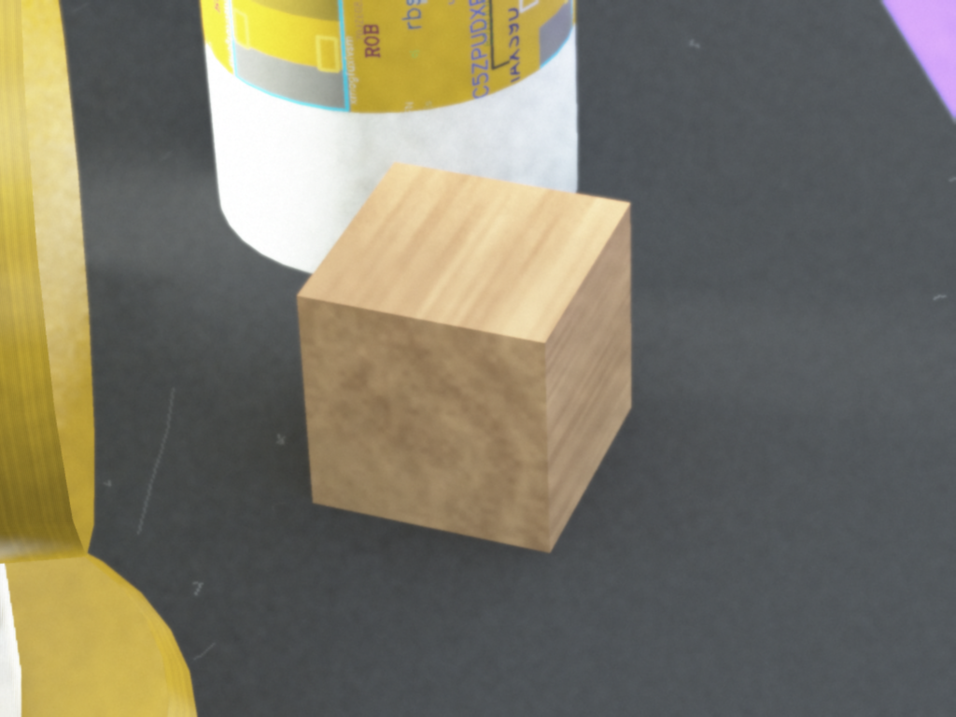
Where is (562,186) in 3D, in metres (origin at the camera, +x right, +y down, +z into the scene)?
(0.017, -0.036, 0.665)

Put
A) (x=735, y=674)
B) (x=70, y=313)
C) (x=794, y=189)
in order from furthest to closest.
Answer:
(x=794, y=189) → (x=735, y=674) → (x=70, y=313)

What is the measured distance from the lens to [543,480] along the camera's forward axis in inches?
22.46

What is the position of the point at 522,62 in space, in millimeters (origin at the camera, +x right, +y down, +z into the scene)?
(9, -59, 635)

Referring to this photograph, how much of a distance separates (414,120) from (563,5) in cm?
4.0

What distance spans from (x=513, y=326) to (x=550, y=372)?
10 mm

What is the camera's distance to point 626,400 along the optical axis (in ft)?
2.004

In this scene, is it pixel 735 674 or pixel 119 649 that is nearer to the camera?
pixel 119 649

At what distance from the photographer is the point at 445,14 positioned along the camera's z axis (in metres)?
0.618

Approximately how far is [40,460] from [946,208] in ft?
0.989

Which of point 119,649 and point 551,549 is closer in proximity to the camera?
point 119,649

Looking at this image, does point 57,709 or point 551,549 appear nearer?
point 57,709

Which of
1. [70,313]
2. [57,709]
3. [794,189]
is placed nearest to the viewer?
[70,313]

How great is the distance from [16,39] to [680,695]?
0.650ft

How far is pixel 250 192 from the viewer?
65.6cm

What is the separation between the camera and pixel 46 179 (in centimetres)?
42.3

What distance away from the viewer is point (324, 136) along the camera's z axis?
634 millimetres

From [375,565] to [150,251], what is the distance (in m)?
0.115

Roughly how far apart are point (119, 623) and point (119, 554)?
71mm

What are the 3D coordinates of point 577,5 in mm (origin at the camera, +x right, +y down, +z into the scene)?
(23, -82, 742)

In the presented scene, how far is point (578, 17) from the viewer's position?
737mm

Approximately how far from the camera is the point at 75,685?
501 millimetres

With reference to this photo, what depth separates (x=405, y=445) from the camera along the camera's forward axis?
578mm
